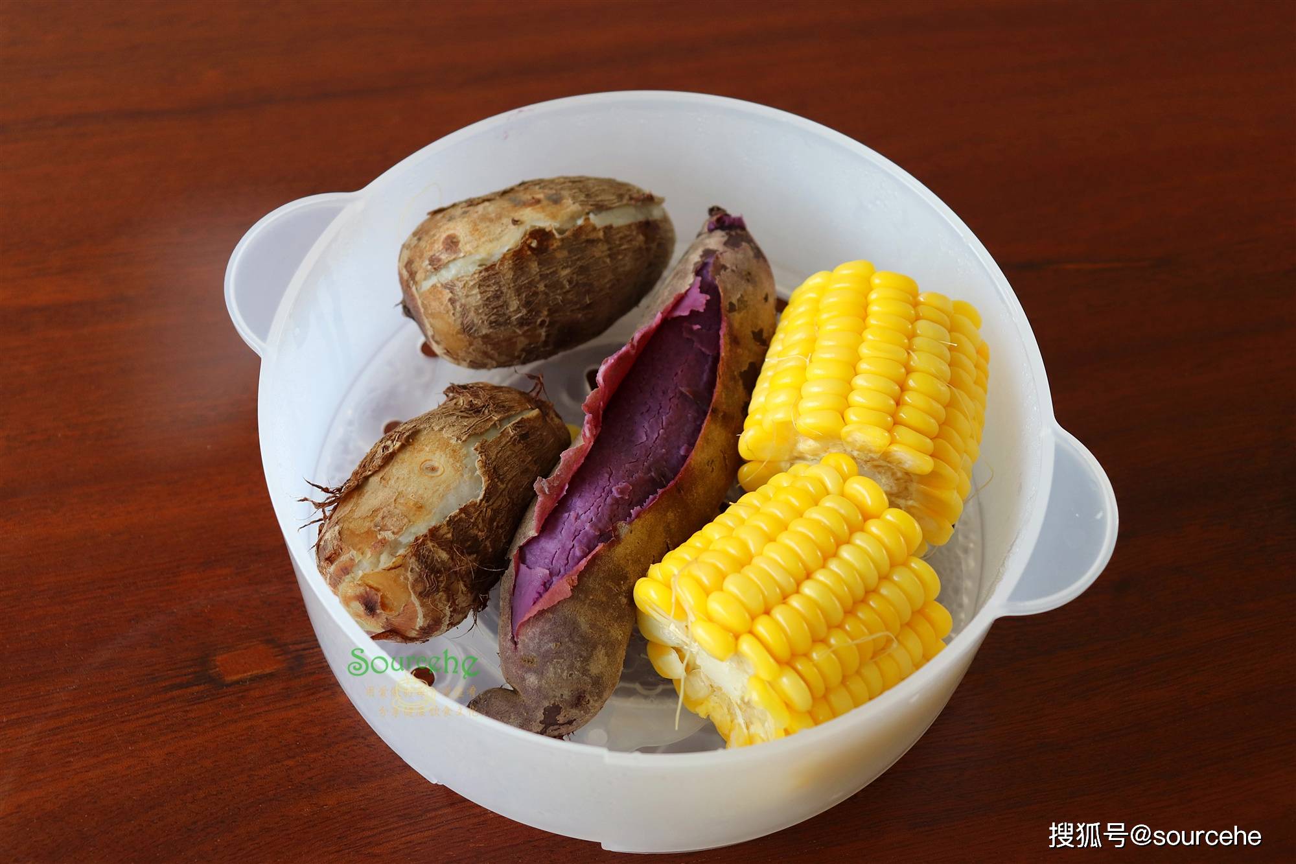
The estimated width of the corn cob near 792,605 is 5.8 centimeters.
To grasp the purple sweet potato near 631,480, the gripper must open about 4.2 centimeters.
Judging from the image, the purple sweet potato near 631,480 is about 14.3 centimeters long.
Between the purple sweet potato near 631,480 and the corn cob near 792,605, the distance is 5.9 centimeters.
